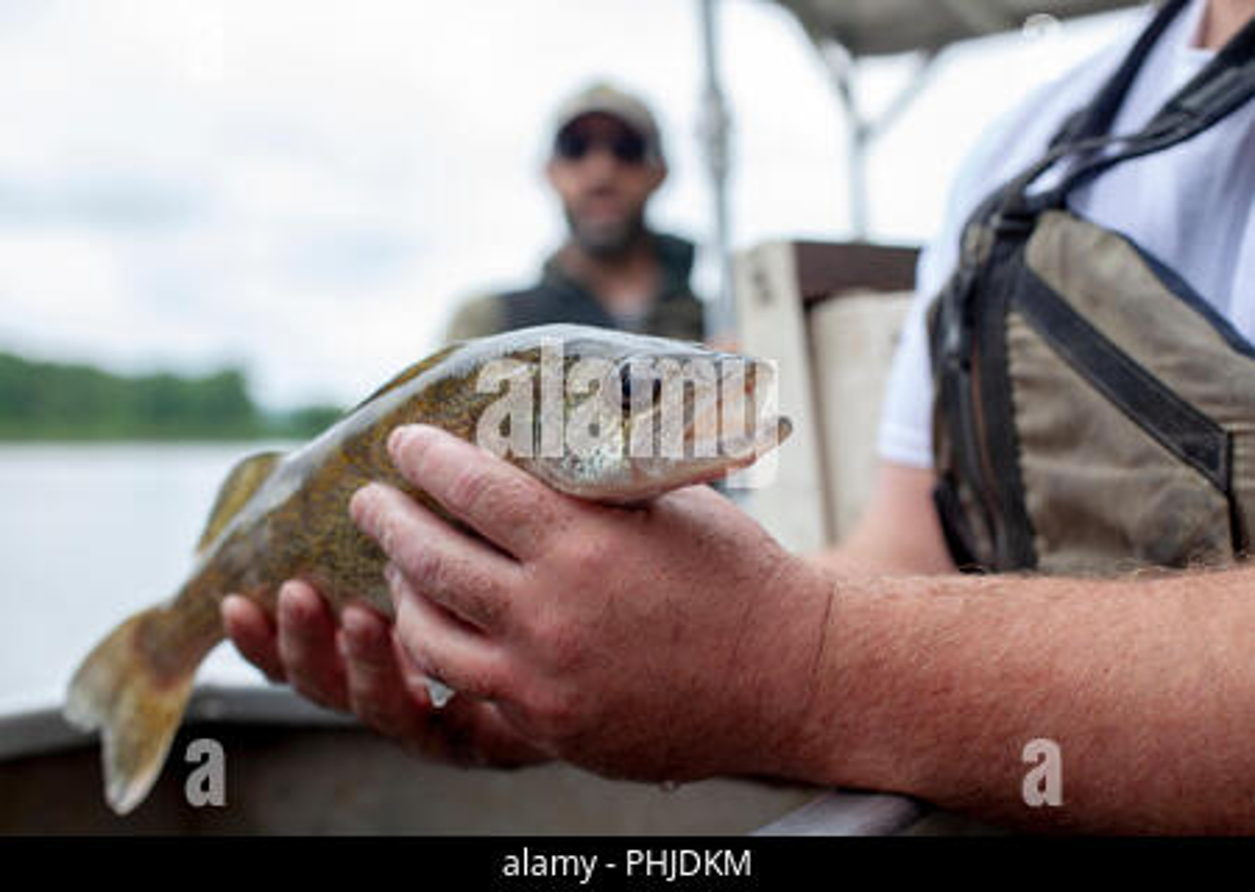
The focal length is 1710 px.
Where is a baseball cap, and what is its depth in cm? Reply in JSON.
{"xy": [614, 110], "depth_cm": 270.5}
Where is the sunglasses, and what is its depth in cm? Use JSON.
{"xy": [589, 143], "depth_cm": 274.2}
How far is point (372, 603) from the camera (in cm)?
127.9
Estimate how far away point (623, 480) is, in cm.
108.7
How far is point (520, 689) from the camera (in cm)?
111.8
